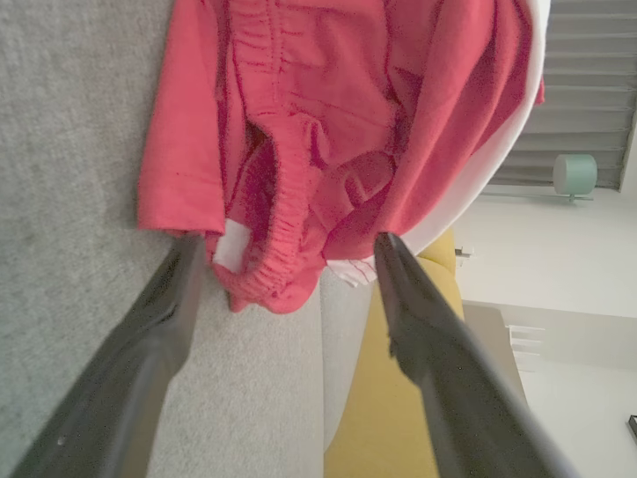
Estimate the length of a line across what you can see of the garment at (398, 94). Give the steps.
Actual span ≈ 12.1 cm
Endpoints: (160, 77), (537, 104)
Span in the image = √((537 - 160)² + (104 - 77)²) = 378 px
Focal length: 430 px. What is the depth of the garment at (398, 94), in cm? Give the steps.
Distance from the camera = focal length · actual span / span in the image = 430 · 12.1 / 378 = 13.8 cm
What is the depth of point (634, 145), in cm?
309.4
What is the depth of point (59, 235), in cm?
11.3
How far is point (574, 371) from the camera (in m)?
1.867
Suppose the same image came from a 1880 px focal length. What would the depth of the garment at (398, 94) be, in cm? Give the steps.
Distance from the camera = focal length · actual span / span in the image = 1880 · 12.1 / 378 = 60.2 cm
